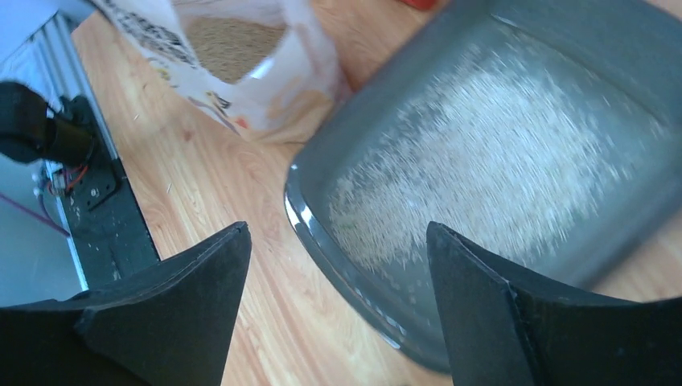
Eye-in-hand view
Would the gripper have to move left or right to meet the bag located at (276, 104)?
left
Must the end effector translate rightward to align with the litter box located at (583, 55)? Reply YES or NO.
YES
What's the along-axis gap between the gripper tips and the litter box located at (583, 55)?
22.6 centimetres forward.
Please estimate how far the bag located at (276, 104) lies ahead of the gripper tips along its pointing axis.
It's 18.3 centimetres.
